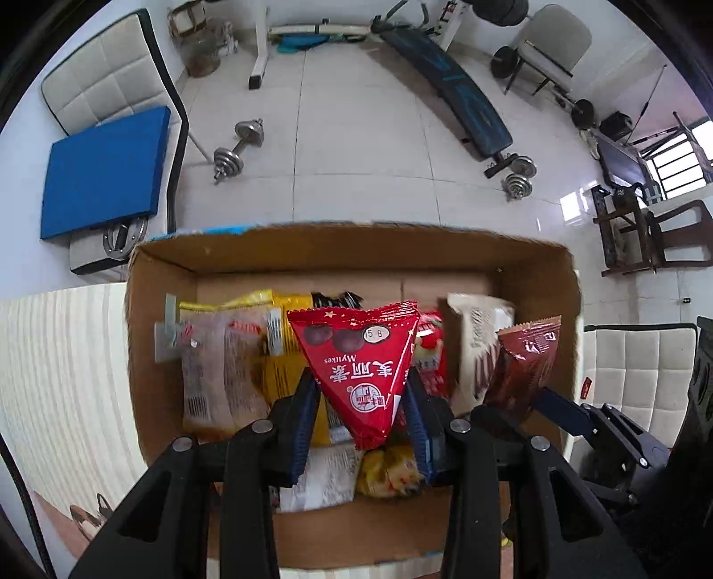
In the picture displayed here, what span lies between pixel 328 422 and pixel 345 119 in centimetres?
125.2

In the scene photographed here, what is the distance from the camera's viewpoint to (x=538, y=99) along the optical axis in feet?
4.213

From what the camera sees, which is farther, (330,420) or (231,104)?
(231,104)

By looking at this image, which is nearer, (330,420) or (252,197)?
(330,420)

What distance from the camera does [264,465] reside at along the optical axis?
65 millimetres

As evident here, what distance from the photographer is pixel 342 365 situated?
10.2cm

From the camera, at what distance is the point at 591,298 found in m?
1.203

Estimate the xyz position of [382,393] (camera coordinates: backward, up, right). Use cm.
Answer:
(-9.6, -3.4, 0.9)

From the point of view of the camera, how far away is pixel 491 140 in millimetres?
1039

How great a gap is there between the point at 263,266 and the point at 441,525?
11.14 inches

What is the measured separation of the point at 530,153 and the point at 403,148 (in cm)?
84.6

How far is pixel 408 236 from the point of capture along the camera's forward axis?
0.170m

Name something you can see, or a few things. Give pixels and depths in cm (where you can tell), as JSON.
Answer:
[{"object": "blue cushion", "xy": [105, 174]}, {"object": "dumbbell", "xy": [236, 147], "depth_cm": 91.9}, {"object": "weight bench", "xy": [455, 98], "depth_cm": 96.3}, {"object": "red triangular snack packet", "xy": [357, 361], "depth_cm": 10.3}, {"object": "open cardboard box", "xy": [312, 256], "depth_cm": 20.4}, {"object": "striped tablecloth", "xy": [58, 379]}]

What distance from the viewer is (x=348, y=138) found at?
1.041 metres

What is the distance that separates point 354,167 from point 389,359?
42.96 inches

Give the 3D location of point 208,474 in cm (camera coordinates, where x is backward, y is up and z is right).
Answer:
(-6.1, -5.2, -4.5)

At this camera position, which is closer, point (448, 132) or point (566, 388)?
point (566, 388)

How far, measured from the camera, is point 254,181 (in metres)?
0.970
